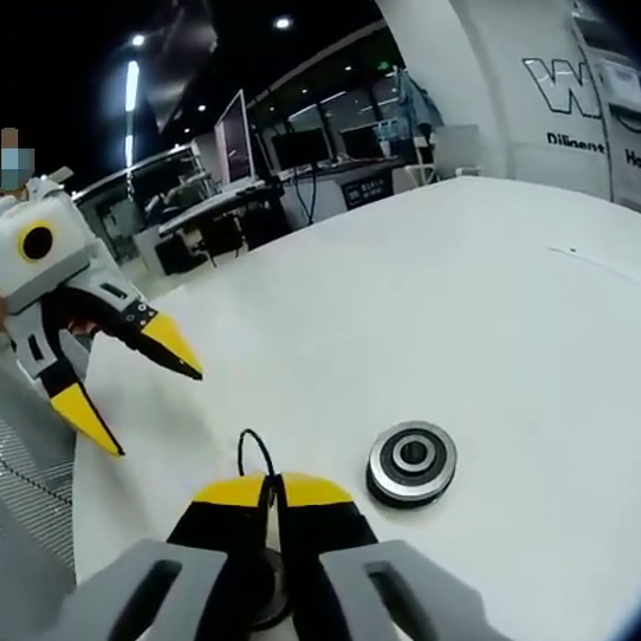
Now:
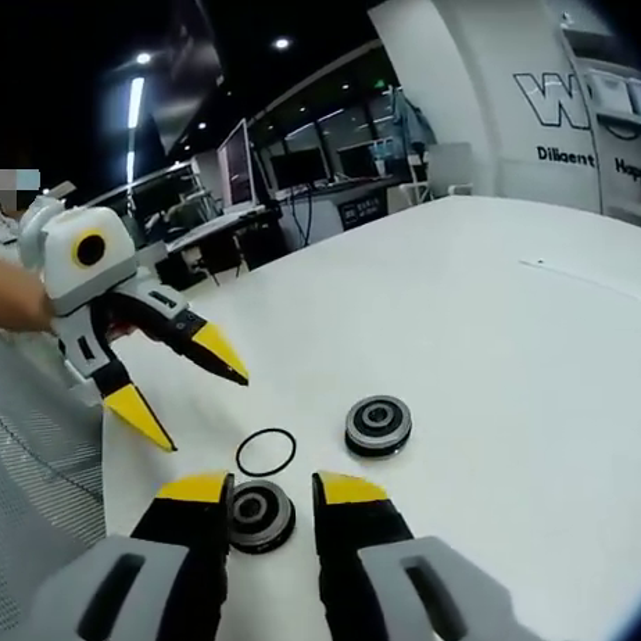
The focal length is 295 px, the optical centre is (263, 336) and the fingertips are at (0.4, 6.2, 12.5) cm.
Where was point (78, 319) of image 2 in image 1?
[29, 317]
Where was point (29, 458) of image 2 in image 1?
[4, 471]
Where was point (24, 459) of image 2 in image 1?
out of view
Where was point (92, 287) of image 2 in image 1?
[42, 283]
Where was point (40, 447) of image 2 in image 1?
[13, 458]
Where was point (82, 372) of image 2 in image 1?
[31, 373]
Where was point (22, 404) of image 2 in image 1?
out of view
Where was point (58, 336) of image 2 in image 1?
[11, 336]
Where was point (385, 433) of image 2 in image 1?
[424, 474]
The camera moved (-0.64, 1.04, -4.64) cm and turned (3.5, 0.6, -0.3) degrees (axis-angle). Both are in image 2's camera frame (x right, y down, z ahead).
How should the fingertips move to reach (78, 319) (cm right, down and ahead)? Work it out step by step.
In image 1: (29, 317)
Lens distortion: too large to triangulate
Depth: about 18.7 cm
Right of the camera: about -13.7 cm
Down from the camera: about -1.2 cm
From the fingertips = (right, down, depth) - fingertips = (-13.7, -1.2, 18.7) - (0.4, 6.2, 12.5) = (-14.1, -7.4, 6.2) cm
Would the fingertips close on that exact spot? no
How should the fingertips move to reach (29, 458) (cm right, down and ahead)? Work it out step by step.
In image 1: (4, 471)
Lens distortion: too large to triangulate
Depth: about 18.2 cm
Right of the camera: about -20.6 cm
Down from the camera: about 10.8 cm
From the fingertips = (right, down, depth) - fingertips = (-20.6, 10.8, 18.2) - (0.4, 6.2, 12.5) = (-21.0, 4.6, 5.7) cm
Would the fingertips close on that exact spot? no
